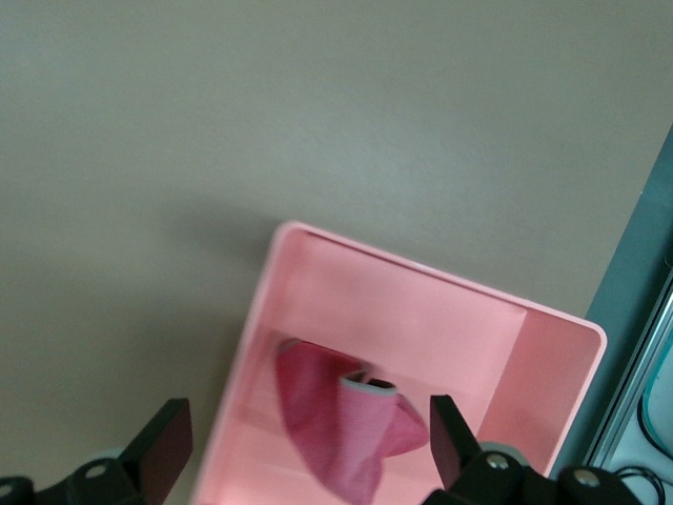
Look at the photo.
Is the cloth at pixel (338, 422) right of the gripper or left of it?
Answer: right
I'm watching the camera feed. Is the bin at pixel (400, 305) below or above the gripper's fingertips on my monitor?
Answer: above
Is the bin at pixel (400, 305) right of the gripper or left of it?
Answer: right
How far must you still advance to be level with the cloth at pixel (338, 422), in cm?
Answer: 13.7 cm
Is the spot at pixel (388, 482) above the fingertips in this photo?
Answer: no
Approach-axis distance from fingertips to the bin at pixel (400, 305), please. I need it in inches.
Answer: 8.3 in
